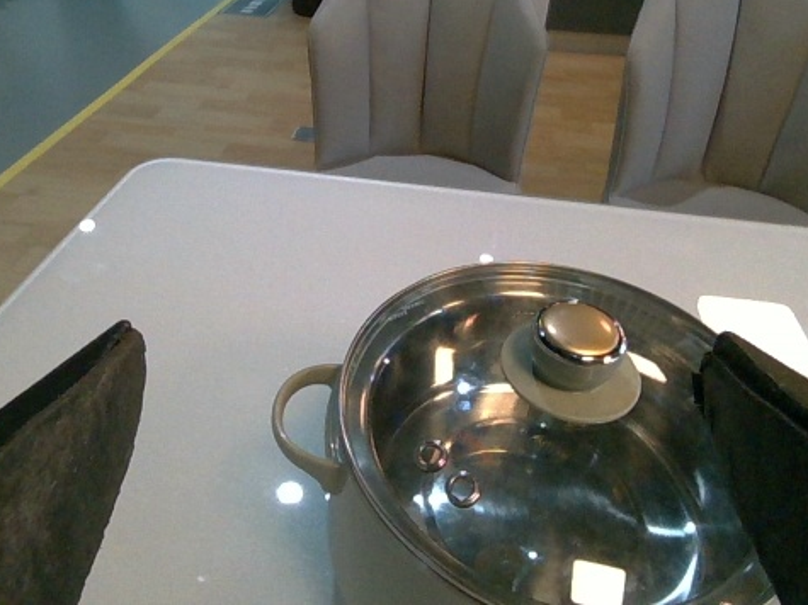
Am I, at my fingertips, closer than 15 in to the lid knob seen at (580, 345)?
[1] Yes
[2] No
[1]
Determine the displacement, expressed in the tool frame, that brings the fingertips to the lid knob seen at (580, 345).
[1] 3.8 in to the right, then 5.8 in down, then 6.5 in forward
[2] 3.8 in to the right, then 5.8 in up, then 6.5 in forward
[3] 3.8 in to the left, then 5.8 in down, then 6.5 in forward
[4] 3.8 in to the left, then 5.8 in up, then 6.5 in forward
[1]
